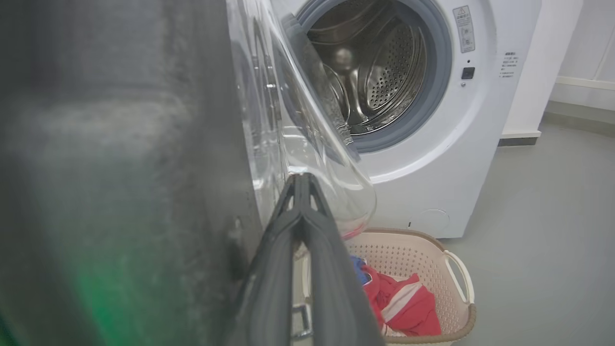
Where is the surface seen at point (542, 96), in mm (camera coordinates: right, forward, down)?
(1072, 1009, -315)

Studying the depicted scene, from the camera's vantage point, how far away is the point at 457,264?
45.2 cm

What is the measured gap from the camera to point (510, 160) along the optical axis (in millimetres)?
1030

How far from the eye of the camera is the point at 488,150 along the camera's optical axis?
20.47 inches

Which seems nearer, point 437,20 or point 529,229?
point 437,20

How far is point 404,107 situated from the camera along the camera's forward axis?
539mm

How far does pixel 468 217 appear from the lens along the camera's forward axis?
2.066 ft

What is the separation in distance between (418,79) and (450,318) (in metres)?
0.481

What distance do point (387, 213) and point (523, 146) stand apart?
1.019 metres

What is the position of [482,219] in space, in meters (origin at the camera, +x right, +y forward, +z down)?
(0.583, 0.757, 0.175)

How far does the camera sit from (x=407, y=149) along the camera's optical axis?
54.9cm

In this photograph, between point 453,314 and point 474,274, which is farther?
point 474,274

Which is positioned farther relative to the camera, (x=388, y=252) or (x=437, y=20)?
(x=388, y=252)

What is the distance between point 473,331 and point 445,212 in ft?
0.886

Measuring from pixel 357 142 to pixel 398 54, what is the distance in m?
0.411

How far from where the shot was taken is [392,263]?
589mm

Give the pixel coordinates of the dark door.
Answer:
(120, 168)

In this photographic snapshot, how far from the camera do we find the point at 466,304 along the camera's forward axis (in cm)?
39.9
